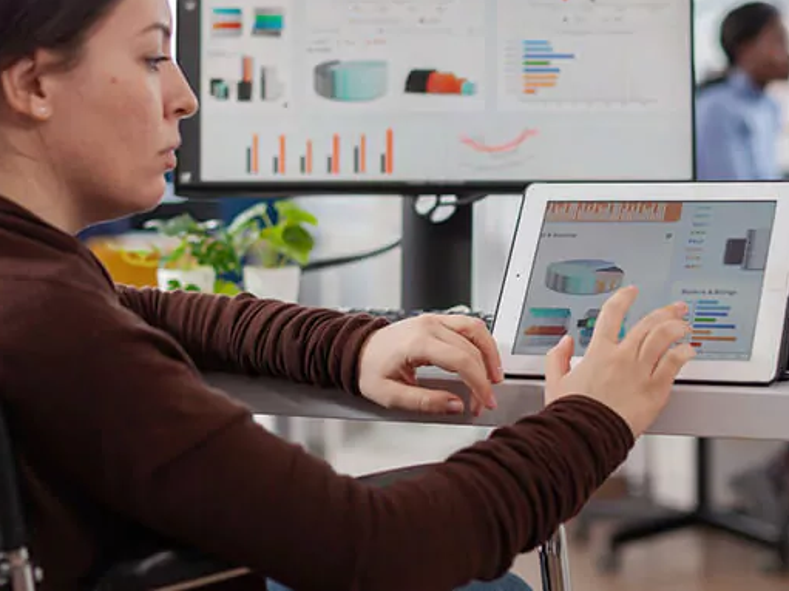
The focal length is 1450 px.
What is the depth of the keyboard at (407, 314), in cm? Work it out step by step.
Edges: (341, 310), (493, 317)
True size ≈ 15.9 cm
Size in the image = √((493 − 341)² + (317 − 310)²) = 152 px
Depth = focal length × true size / size in the image = 1450 × 15.9 / 152 = 151.7 cm
